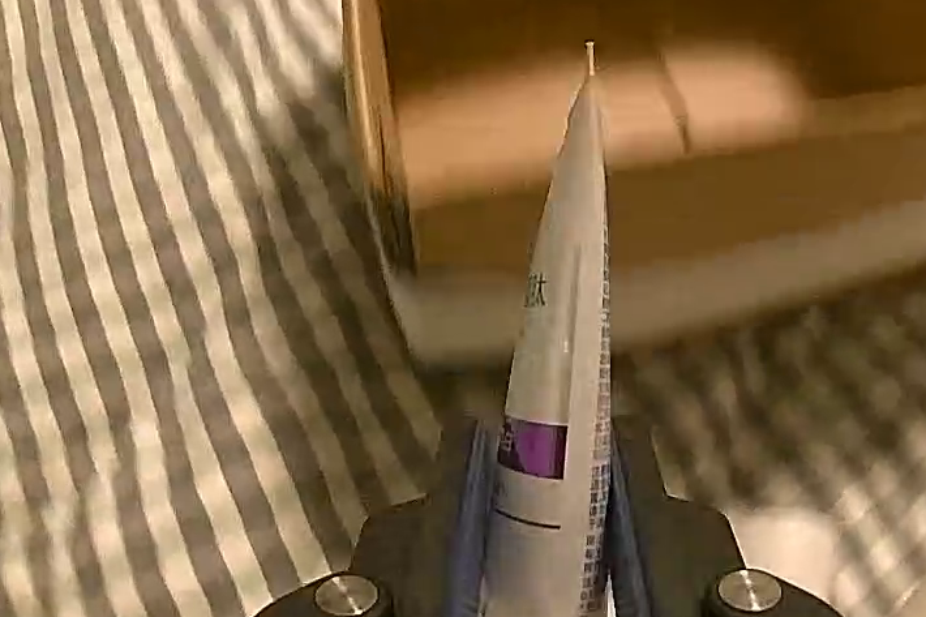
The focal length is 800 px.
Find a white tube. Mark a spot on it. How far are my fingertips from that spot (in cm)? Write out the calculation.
Where the fingertips would meet: pixel (541, 441), depth ≈ 13.1 cm
White tube: pixel (543, 561), depth ≈ 9.9 cm
Forward = object depth - fingertip depth = 9.9 - 13.1 = -3.2 cm
Right of the fingertips ≈ 0.0 cm
Down from the fingertips ≈ 0.8 cm
Straight-line distance = √(forward² + right² + down²) = √((-3.2)² + 0.0² + 0.8²) = 3.3 cm
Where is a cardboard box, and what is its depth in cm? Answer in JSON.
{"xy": [724, 30], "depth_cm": 36.8}
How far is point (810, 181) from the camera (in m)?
0.21
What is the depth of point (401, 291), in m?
0.22
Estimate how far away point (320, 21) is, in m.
0.37
